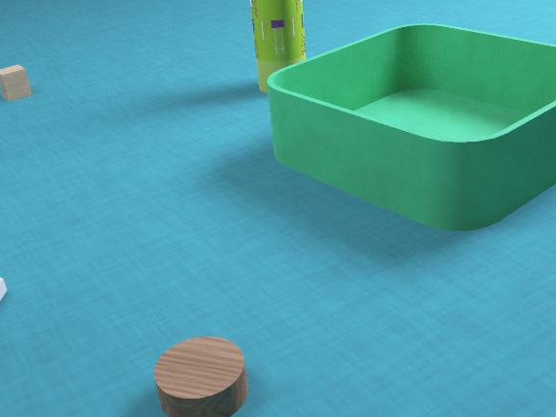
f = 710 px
Distance of the block at (14,82) from the lens? (in mm) Say it as you would aloud.

Nine hundred eight millimetres.

Distance of the bin at (443,103) from the lens? (in mm) Say it as you would aloud.

Seven hundred seventy-five millimetres.

Distance of the cylinder at (201,380) from the lens? (in mm) Say it as you would aloud.

Four hundred millimetres.

Distance of pixel (343,376) from the lens? (in mm) Say it as you would aloud.

Four hundred twenty-four millimetres.

Distance of pixel (449,197) from the lens? (in mm) Say it as you would aloud.

Five hundred forty-two millimetres.

Distance of pixel (285,285) from the lens? (in mm) Say it as you would aloud.

Five hundred eleven millimetres.

I need to know: is pixel (152,193) over 400 millimetres from the camera? True or false?

True.

Which is at a greater distance from the camera, pixel (476,122) or pixel (331,129)?

Pixel (476,122).

